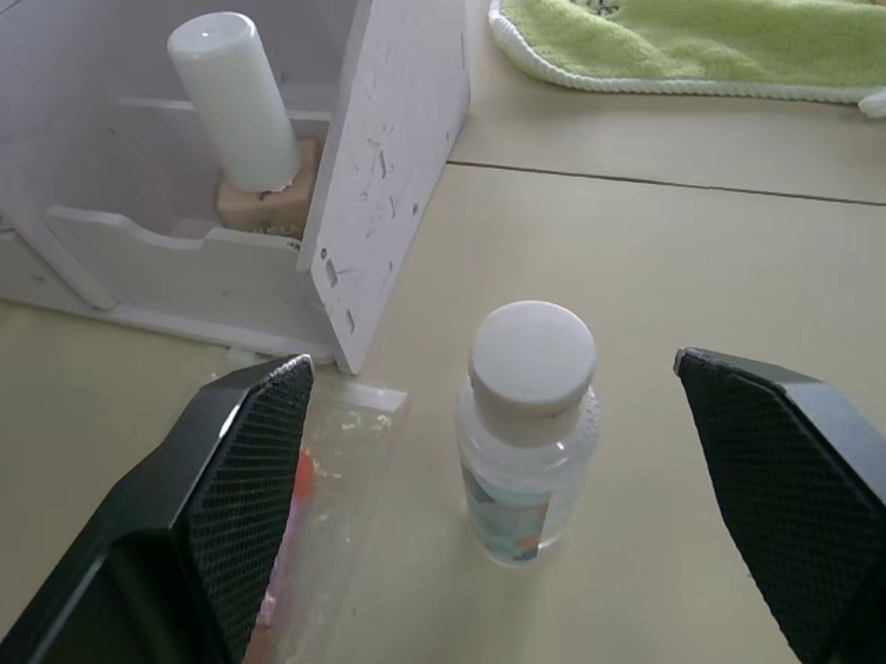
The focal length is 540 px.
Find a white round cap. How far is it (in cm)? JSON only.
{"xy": [533, 356], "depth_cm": 10.2}
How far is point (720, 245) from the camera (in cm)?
23.1
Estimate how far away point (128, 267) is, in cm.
19.7
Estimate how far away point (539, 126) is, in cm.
28.8
